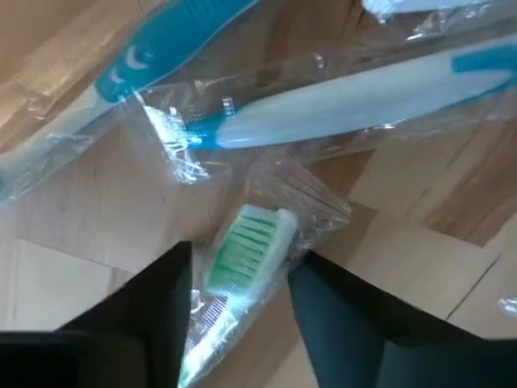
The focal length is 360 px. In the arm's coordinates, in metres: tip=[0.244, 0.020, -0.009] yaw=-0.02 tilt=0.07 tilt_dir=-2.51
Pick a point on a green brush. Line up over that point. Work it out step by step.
Green brush: pixel (240, 261)
Where the gripper would land: (243, 266)
Error right in the image ≈ -0.001 m
Error up in the image ≈ 0.008 m
Image right, in the arm's axes = (cos(yaw), sin(yaw)) = (cos(-0.02), sin(-0.02)) = (1.000, -0.020)
Image up, in the arm's axes = (-sin(yaw), cos(yaw)) = (0.020, 1.000)
Move = error right × image right + error up × image up = -0.001 × (1.000, -0.020) + 0.008 × (0.020, 1.000) = (-0.001, 0.008) m
Target = tip + move = (0.244, 0.020) + (-0.001, 0.008) = (0.243, 0.028) m
Length of the move = √((-0.001)² + 0.008²) = 0.008 m
Lined up before the move (within 0.02 m)? 0.008 < 0.02, so yes
